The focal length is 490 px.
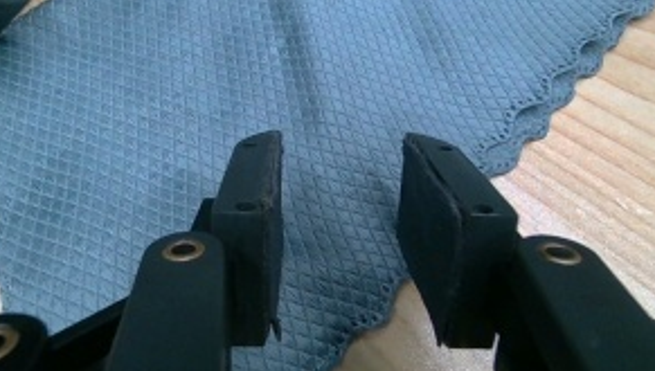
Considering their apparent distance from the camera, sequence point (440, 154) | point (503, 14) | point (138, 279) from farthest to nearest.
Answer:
1. point (503, 14)
2. point (440, 154)
3. point (138, 279)

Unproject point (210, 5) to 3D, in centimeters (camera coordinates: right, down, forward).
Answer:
(-3.4, -5.2, 13.7)

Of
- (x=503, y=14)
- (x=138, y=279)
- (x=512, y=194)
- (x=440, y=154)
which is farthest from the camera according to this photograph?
(x=503, y=14)

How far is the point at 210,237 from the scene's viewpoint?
0.068 meters

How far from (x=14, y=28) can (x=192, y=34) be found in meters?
0.050

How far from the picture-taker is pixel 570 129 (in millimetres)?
126

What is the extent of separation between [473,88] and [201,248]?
0.297 ft

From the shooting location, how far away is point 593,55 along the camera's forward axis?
134mm

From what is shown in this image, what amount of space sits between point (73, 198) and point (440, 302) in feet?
0.281

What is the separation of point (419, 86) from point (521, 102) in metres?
0.026

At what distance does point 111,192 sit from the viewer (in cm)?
11.3

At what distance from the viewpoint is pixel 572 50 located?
133 mm

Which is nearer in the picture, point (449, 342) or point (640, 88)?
point (449, 342)

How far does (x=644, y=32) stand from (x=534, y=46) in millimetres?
35

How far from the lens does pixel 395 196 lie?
11.6cm

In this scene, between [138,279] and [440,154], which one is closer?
[138,279]

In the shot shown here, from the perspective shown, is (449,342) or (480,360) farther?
(480,360)

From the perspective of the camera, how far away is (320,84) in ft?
0.420

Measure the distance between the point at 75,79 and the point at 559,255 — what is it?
0.120 metres

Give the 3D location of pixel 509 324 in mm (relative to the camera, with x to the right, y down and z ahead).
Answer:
(25, 19, 70)

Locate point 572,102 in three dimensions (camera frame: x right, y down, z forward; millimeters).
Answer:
(64, -22, 130)

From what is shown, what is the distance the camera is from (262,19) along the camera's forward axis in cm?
13.6

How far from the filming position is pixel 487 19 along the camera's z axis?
0.139m
